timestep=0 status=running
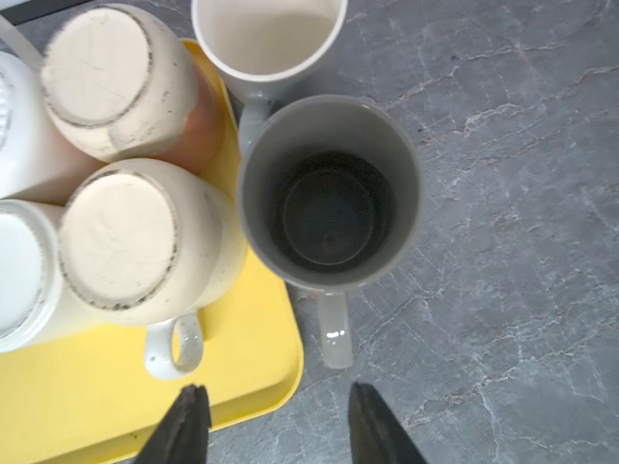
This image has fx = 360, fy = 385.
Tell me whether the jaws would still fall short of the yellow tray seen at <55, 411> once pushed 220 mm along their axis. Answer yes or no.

No

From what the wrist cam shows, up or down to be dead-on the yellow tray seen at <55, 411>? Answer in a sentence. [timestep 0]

To point straight at the yellow tray seen at <55, 411>, the robot's hand shifts in its camera picture down.

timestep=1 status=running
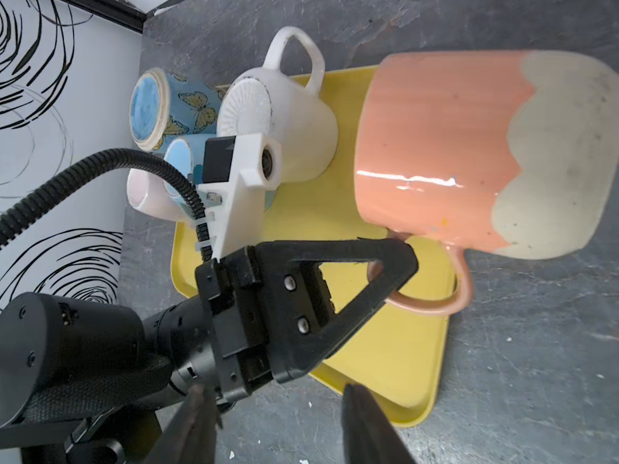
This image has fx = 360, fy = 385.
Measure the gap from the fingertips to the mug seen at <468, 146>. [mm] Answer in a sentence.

The mug seen at <468, 146> is located 113 mm from the end effector's fingertips.

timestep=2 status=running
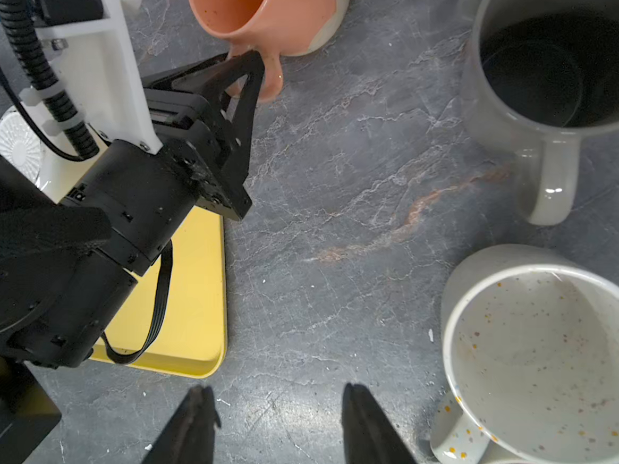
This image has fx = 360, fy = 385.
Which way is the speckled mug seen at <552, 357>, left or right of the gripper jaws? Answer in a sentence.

In the photo, the speckled mug seen at <552, 357> is found to the right of the gripper.

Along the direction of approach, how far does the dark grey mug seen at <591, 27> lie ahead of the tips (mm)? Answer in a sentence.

Along the gripper's pointing direction, the dark grey mug seen at <591, 27> lies ahead of the fingertips by 149 mm.

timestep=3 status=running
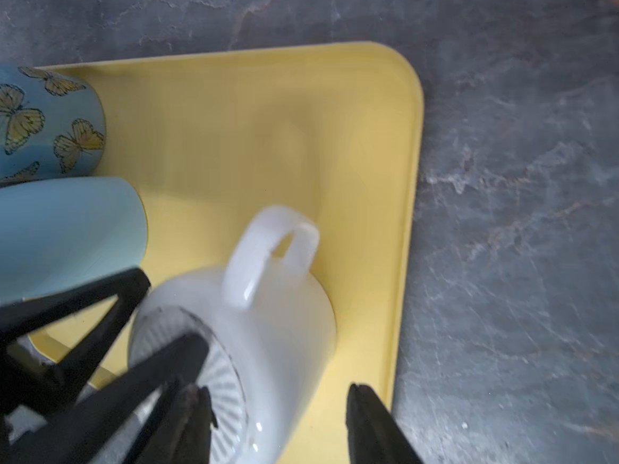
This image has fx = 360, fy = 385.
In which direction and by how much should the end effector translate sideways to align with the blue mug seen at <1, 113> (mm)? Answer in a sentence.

To be in line with the blue mug seen at <1, 113>, the fingertips should slide 183 mm left.

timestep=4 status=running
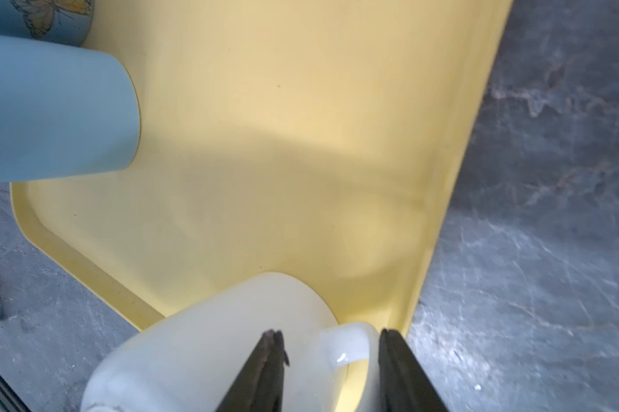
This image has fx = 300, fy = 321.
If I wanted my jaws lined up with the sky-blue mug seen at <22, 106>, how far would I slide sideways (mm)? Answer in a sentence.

Measured sideways from the fingers, the position of the sky-blue mug seen at <22, 106> is 162 mm left.

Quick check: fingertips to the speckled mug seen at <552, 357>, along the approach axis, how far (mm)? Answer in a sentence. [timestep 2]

The speckled mug seen at <552, 357> lies ahead of the gripper tips, along the gripper axis, by 101 mm.

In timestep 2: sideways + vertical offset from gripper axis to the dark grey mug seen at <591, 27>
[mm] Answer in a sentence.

Aiming the tool tip at the dark grey mug seen at <591, 27> without moving forward requires 173 mm right and 79 mm up.

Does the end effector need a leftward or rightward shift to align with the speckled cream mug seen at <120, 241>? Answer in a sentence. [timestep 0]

Horizontally, the speckled cream mug seen at <120, 241> is offset from the gripper to the left.

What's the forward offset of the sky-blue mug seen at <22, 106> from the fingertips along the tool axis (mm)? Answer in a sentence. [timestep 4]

In the gripper's forward direction, the gap from the tips to the sky-blue mug seen at <22, 106> measures 96 mm.

